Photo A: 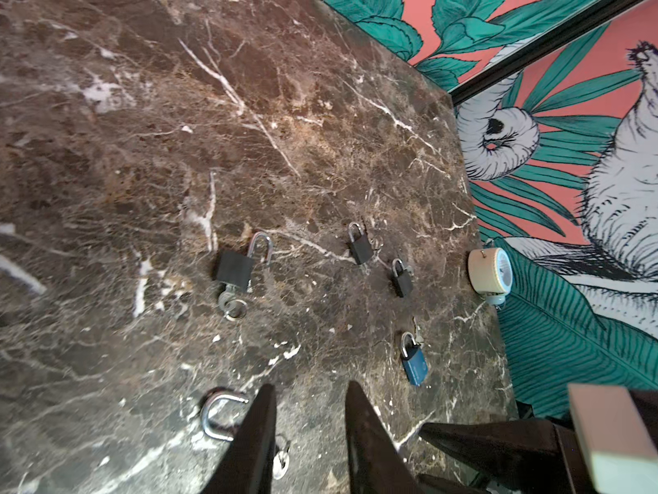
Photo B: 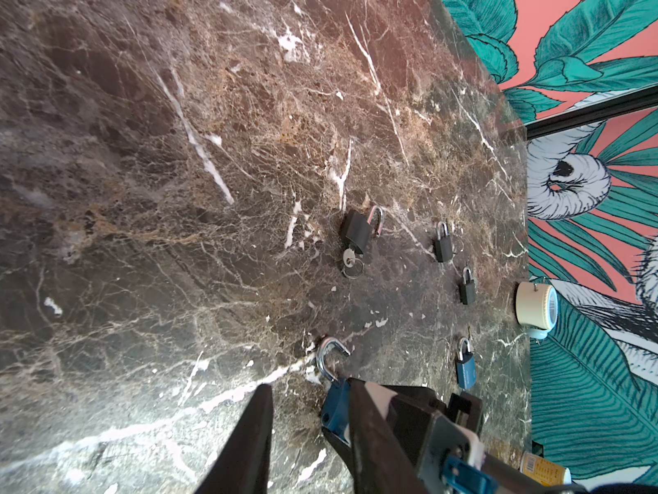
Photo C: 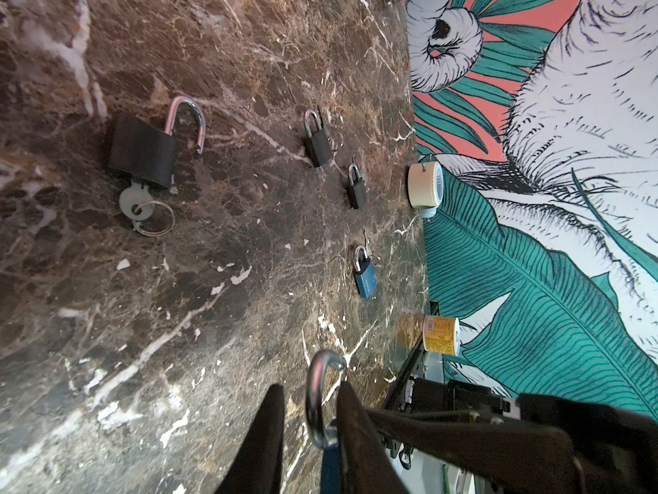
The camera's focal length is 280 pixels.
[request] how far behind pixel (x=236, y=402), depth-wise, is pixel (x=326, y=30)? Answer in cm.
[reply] Approx. 12.1 cm
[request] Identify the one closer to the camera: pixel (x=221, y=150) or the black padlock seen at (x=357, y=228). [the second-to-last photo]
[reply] Pixel (x=221, y=150)
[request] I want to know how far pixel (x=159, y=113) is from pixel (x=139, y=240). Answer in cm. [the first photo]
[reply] Approx. 10.6 cm
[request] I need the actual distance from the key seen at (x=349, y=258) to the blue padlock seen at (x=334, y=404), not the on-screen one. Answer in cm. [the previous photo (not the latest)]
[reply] Approx. 11.7 cm
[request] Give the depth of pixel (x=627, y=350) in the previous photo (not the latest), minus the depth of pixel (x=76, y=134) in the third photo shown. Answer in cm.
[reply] 50.0 cm
